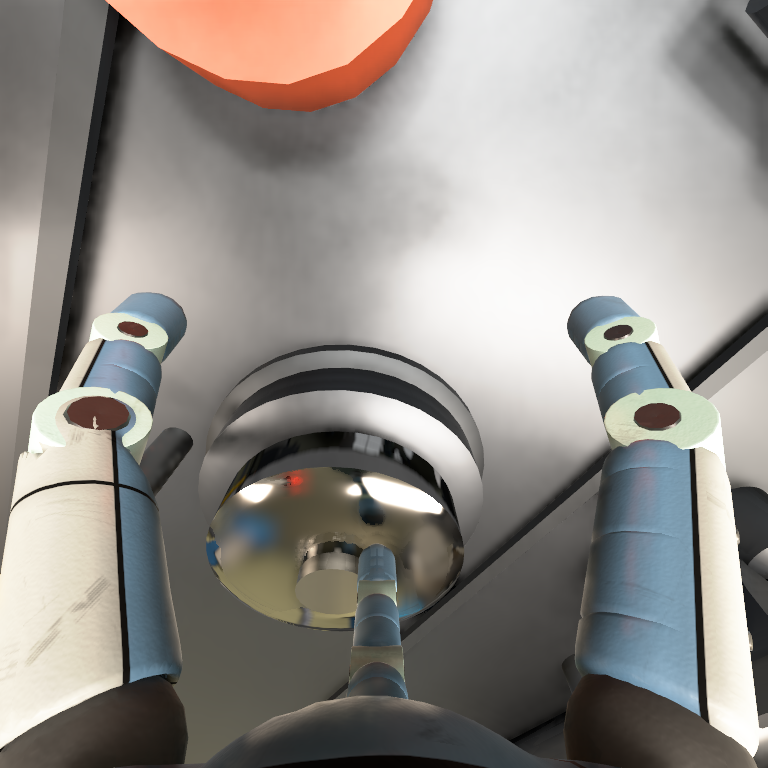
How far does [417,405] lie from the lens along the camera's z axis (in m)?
0.211

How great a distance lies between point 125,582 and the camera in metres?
0.048

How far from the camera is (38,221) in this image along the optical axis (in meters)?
0.196

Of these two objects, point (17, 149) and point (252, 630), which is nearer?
point (17, 149)

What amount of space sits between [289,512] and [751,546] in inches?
14.18

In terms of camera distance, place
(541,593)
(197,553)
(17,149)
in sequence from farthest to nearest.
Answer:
1. (541,593)
2. (197,553)
3. (17,149)

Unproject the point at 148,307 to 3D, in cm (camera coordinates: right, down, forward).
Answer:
(-6.8, -2.2, 10.0)

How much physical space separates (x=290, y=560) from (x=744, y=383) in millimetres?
339

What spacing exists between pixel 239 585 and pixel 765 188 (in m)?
0.382

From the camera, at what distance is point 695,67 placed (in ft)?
0.553

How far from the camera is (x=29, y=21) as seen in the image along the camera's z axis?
6.20 inches

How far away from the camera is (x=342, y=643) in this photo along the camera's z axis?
42.3 cm

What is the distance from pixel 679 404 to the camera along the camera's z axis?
0.217ft

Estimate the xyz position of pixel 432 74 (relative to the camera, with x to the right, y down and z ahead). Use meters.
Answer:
(0.024, -0.150, 0.168)

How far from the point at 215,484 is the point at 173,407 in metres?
0.072

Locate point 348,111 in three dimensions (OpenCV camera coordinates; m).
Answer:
(-0.018, -0.137, 0.175)

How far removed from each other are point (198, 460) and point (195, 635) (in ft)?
0.907

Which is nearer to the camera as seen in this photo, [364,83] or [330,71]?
[330,71]

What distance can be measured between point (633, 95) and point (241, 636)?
0.584 meters

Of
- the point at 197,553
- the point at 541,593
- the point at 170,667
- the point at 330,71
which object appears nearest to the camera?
the point at 170,667

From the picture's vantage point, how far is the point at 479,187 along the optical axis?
19.2 cm

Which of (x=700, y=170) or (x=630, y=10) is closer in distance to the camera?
(x=630, y=10)

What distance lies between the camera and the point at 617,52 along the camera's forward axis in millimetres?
165
